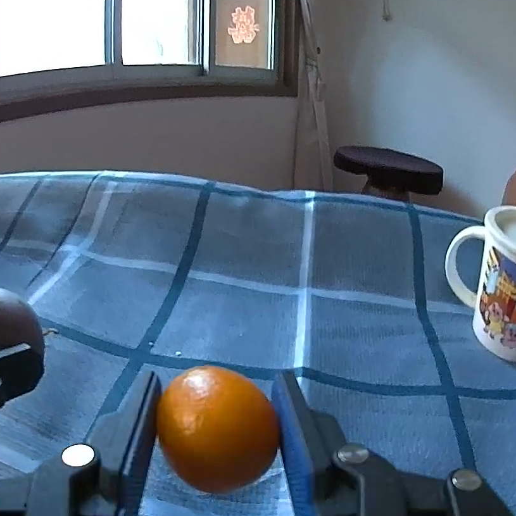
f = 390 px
Operator: Would a ruler show the orange as wider than 1.5 cm?
a. No
b. Yes
Robot: b.
Operator: Tell me how far into the scene the orange sits, measured from the camera.
a. 6.7 cm
b. 9.4 cm
Robot: b.
